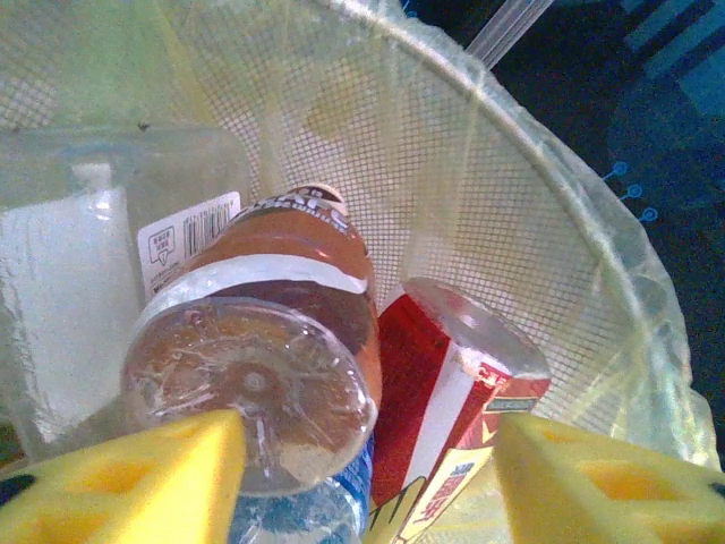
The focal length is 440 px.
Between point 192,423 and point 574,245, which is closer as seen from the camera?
point 192,423

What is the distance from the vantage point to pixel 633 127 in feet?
1.874

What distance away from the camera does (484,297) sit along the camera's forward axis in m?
0.222

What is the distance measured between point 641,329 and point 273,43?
0.172 meters

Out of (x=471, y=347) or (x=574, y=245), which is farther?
(x=574, y=245)

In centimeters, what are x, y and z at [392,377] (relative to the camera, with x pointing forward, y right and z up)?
(17.3, 1.2, -4.2)

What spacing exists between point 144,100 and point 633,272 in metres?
0.195

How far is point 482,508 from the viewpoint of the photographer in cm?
20.6

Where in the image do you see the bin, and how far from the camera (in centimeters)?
[566,227], 18.4 centimeters

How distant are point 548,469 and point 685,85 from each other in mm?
627

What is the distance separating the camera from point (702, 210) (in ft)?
1.749

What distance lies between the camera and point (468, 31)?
0.659 metres

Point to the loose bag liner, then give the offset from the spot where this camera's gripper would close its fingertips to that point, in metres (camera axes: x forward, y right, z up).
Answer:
(634,341), offset (0.071, 0.101, 0.008)

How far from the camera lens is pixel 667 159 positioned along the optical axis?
0.549 m

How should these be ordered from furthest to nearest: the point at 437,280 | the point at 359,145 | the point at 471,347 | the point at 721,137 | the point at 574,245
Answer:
the point at 721,137 → the point at 437,280 → the point at 359,145 → the point at 574,245 → the point at 471,347

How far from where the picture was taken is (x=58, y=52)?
0.401ft

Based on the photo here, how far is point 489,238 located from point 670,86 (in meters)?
0.496

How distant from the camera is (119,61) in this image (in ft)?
0.452

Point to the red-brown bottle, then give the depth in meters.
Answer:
(255,375), 0.091 meters

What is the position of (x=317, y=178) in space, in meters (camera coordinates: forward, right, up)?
(0.225, -0.023, 0.047)

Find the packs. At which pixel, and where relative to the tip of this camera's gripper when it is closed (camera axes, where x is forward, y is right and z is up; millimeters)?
[442, 397], offset (67, 28, -11)
